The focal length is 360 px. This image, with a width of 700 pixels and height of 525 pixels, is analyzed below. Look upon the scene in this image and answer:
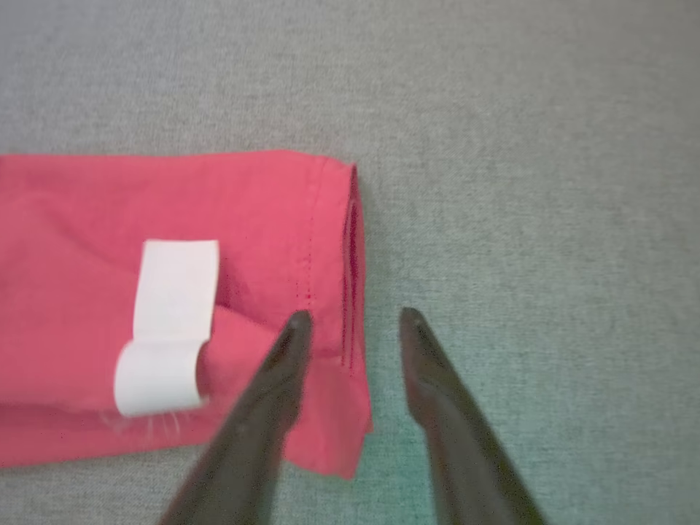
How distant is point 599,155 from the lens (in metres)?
0.17

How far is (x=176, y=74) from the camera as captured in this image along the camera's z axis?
0.19 meters

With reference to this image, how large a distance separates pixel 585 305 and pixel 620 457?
60mm

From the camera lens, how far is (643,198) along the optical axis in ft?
0.53

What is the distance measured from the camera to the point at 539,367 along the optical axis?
0.454 feet

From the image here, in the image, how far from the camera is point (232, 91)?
182 millimetres

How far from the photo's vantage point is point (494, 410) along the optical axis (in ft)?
0.44

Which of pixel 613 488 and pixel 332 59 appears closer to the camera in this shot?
pixel 613 488

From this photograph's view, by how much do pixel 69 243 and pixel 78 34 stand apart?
0.477 ft

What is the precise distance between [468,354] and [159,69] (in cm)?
20.4

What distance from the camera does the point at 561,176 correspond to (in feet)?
0.54

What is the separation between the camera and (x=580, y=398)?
135 millimetres

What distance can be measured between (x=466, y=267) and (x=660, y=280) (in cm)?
8.5

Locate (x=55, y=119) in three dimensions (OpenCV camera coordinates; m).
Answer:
(-0.146, -0.071, 0.178)

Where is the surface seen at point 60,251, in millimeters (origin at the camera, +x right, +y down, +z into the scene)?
(-110, -4, 135)

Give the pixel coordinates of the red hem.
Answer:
(350, 241)

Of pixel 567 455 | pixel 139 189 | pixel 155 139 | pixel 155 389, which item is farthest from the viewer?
pixel 155 139

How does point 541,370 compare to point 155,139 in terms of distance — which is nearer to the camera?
point 541,370
